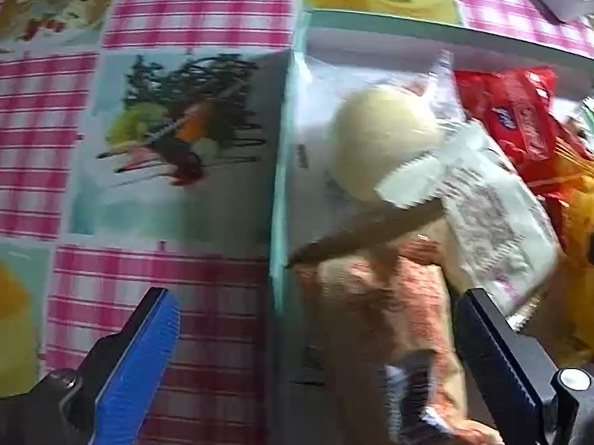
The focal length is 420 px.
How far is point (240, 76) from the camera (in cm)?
23.8
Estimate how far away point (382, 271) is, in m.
0.134
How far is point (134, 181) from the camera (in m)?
0.210
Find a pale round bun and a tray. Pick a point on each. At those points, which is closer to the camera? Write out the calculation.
Pale round bun: at (382, 127), depth: about 18.4 cm
Tray: at (390, 45), depth: about 23.8 cm
Comparison: 18.4 < 23.8
Answer: pale round bun
